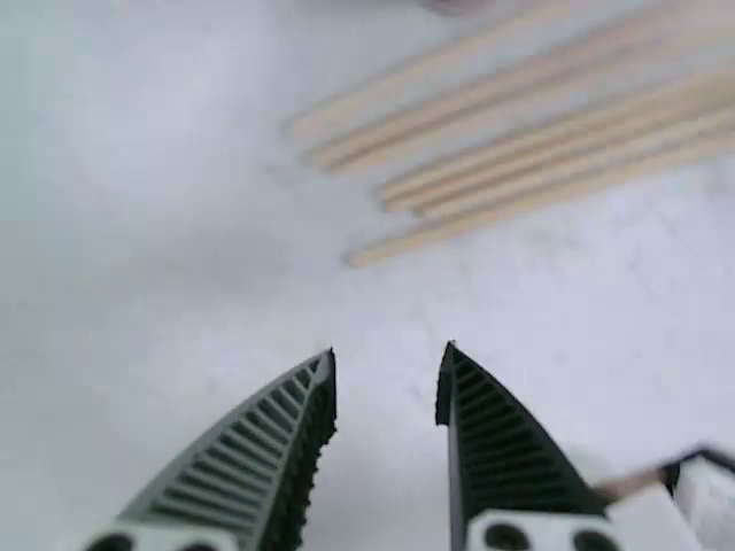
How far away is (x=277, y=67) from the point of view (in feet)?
0.652

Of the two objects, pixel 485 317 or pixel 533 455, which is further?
pixel 485 317

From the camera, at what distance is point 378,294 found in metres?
0.229

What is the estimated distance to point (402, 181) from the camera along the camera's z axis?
21.1 centimetres

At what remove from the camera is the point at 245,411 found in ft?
0.331

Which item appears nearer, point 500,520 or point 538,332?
point 500,520

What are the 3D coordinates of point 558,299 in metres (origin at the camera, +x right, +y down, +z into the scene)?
(0.081, 0.010, 0.221)

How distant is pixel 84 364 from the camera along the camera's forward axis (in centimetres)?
25.4

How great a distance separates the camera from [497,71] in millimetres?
193

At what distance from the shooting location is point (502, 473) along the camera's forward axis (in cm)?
8.6

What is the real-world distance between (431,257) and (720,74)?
4.90 inches

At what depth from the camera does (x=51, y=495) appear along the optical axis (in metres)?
0.283

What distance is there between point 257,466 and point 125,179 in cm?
17.1

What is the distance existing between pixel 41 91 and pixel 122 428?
0.532 ft

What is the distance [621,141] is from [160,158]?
18.3 centimetres

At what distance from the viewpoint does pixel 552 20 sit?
7.28 inches

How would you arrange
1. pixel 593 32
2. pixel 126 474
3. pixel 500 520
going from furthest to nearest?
1. pixel 126 474
2. pixel 593 32
3. pixel 500 520

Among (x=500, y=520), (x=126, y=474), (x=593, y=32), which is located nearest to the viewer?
(x=500, y=520)

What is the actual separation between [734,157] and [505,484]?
177 mm

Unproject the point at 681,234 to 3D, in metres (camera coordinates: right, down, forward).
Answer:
(0.124, -0.017, 0.206)

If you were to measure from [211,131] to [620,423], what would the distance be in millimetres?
219

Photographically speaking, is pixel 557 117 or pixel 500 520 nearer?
pixel 500 520

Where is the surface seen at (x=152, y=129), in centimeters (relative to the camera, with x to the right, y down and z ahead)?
(-8.7, -6.0, 21.1)
